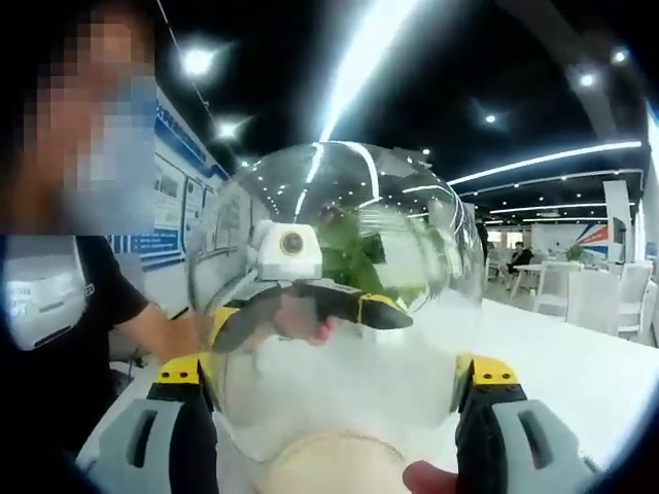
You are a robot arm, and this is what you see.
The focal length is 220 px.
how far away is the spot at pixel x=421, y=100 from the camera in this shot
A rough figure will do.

2.1 m

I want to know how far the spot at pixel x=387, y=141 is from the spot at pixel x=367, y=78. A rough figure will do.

1.4 m

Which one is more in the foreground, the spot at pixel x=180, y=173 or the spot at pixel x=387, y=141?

the spot at pixel x=180, y=173

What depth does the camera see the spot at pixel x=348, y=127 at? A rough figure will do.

2.9 m

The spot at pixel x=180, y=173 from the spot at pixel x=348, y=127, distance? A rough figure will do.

2.5 m

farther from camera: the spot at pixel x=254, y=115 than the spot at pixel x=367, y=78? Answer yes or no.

yes

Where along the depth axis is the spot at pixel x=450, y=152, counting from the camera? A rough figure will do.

3.1 m

